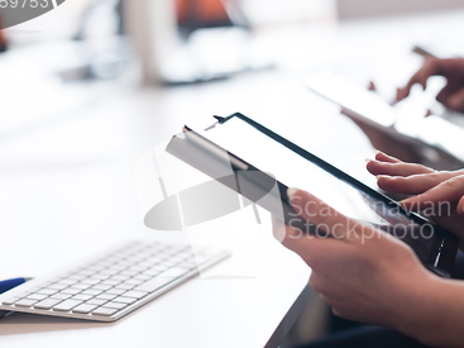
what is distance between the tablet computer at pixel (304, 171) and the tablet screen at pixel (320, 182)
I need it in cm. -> 1.5 cm
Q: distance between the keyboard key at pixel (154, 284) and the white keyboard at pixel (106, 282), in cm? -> 3.8 cm
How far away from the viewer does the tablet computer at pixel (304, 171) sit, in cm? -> 58.4 cm
